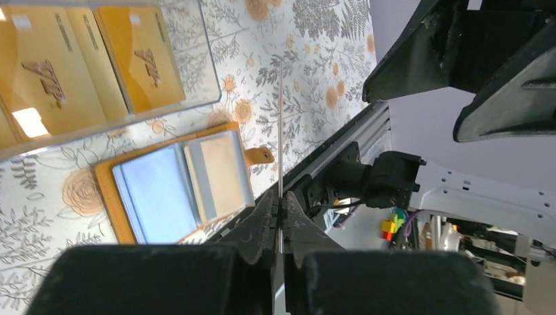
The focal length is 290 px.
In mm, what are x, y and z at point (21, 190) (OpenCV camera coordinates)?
(-182, 23, 209)

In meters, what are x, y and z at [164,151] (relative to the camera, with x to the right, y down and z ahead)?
(-0.108, -0.005, 0.281)

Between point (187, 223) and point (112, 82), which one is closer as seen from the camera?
point (112, 82)

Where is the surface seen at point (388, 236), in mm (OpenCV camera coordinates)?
(296, 214, 778)

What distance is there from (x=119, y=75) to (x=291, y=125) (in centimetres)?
25.3

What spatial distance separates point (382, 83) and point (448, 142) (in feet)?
2.09

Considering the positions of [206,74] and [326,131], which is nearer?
[206,74]

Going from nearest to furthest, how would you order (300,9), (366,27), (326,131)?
1. (300,9)
2. (326,131)
3. (366,27)

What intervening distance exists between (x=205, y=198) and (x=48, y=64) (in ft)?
0.57

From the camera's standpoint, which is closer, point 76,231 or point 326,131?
point 76,231

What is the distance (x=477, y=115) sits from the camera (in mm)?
123

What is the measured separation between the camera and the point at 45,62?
0.21 m

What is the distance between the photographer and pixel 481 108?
12.1cm

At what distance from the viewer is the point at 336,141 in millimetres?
558

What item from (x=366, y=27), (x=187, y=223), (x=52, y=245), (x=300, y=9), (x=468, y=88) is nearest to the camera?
(x=468, y=88)

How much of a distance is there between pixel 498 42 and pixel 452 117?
0.58m

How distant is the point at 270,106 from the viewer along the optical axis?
407 millimetres

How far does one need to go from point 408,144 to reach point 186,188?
0.65m

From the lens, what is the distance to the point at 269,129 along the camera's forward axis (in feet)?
1.34

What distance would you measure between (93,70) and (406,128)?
2.330ft

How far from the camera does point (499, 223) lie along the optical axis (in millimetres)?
387

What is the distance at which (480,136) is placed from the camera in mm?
130

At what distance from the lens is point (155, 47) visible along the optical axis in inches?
10.43
